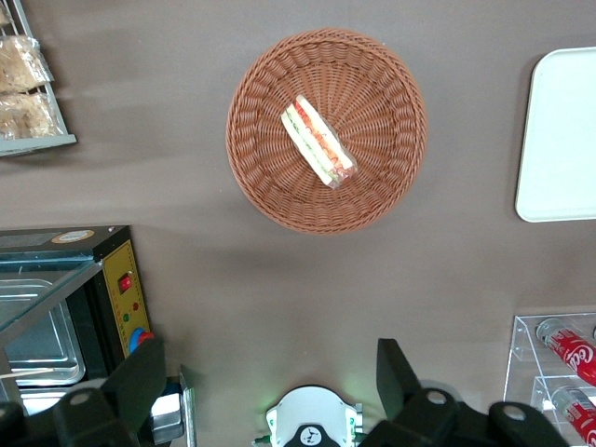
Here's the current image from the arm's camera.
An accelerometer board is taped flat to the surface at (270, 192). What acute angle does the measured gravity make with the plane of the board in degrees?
36
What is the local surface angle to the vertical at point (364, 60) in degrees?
26
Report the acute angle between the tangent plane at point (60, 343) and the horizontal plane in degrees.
14
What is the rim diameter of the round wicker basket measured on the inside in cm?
27.4
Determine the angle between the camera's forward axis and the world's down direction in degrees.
18
